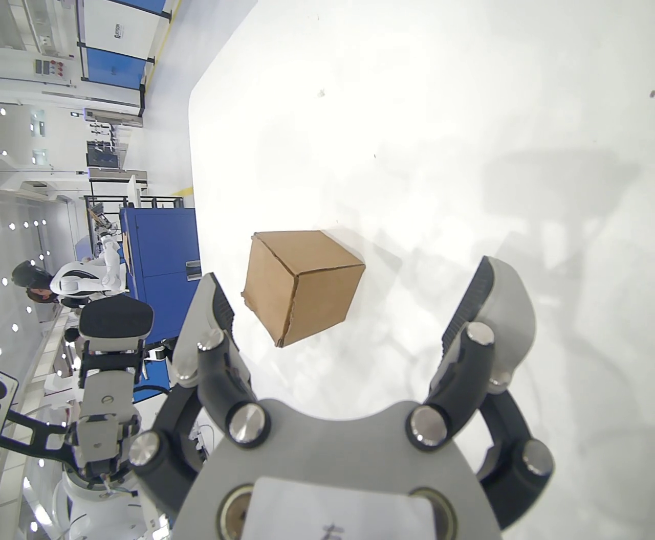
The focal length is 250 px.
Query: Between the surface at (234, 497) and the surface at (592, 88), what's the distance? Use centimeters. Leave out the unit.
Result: 22.4
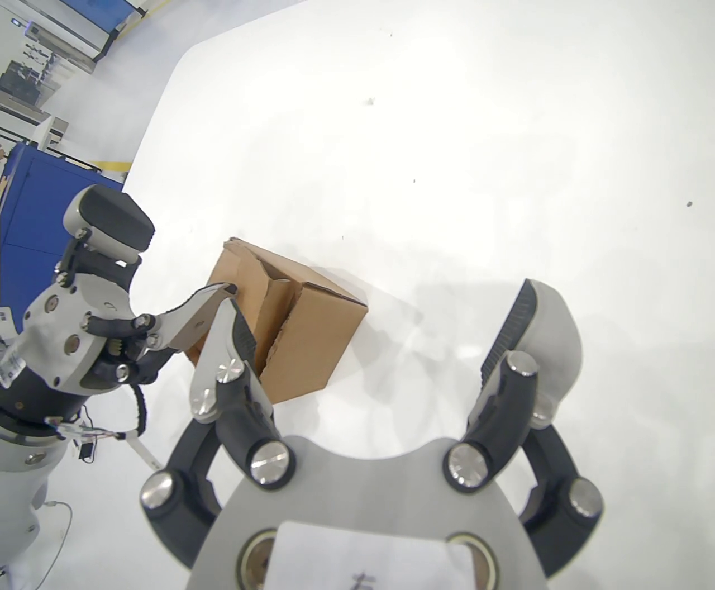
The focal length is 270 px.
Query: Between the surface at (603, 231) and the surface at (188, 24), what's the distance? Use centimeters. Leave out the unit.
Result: 433.1
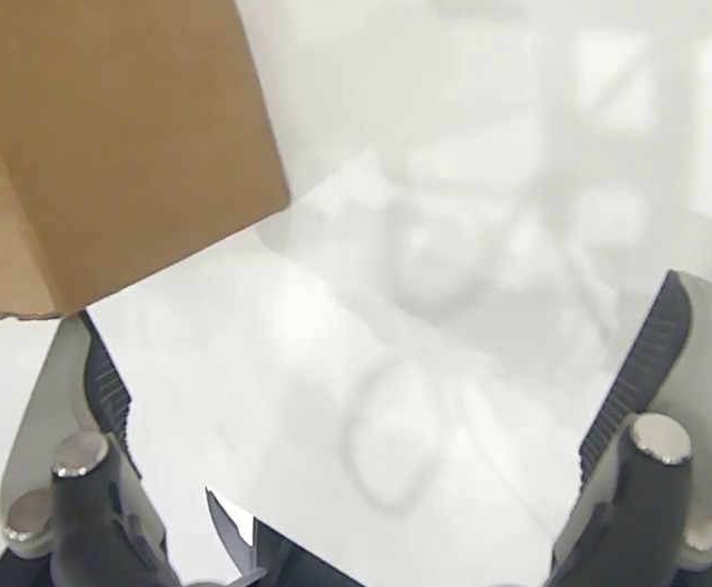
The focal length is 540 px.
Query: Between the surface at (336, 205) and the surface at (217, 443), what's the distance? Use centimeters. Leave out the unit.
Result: 14.1
